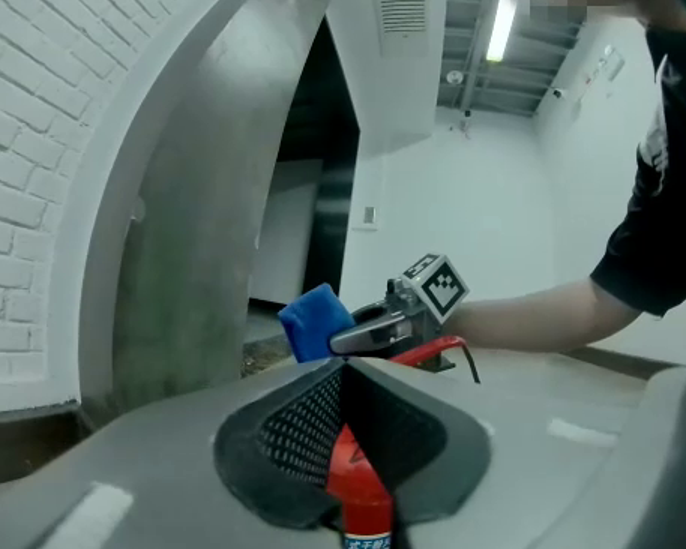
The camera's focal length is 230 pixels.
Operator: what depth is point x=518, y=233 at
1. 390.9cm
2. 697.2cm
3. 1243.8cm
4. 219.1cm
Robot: 4. 219.1cm
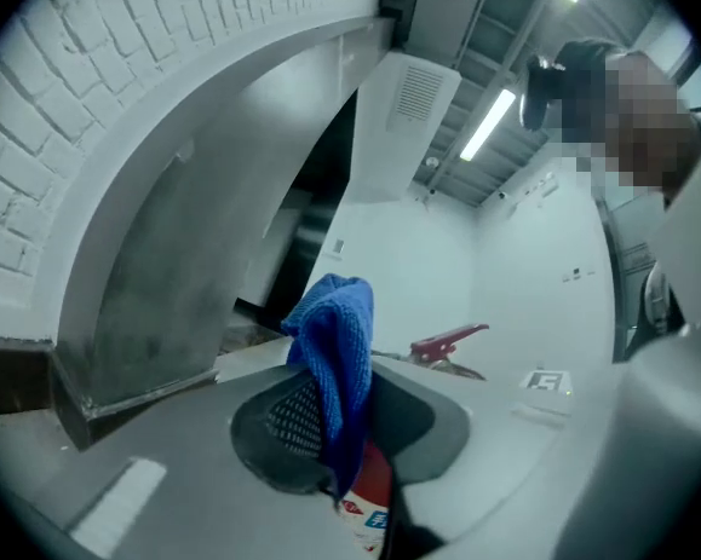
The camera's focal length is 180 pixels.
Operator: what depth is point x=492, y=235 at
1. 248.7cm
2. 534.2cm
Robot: 1. 248.7cm
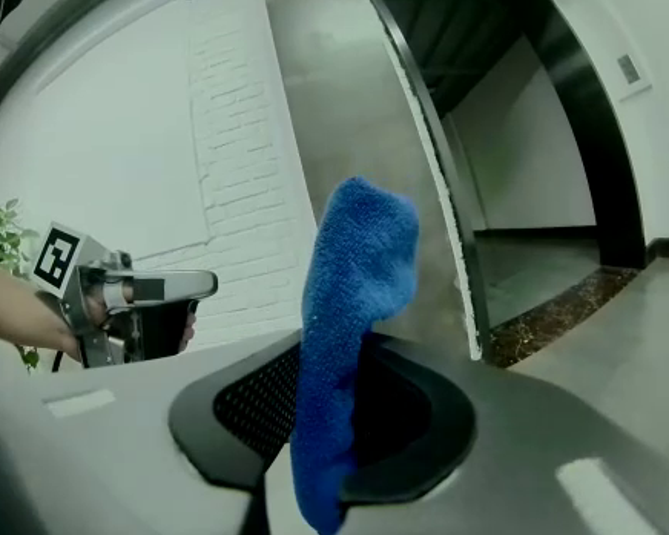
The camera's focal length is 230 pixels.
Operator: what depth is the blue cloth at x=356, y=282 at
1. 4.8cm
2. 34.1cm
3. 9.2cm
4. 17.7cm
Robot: 3. 9.2cm
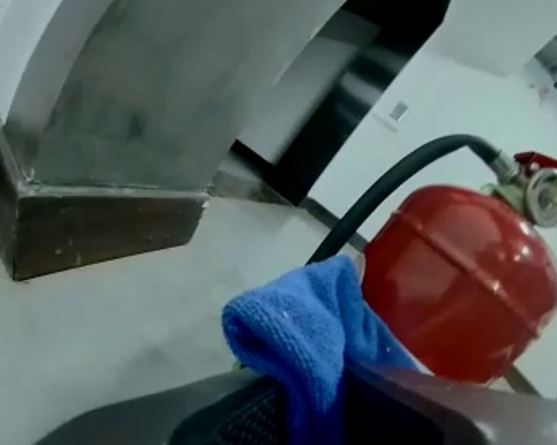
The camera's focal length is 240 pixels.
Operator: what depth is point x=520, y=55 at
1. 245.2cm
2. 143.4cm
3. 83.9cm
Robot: 2. 143.4cm
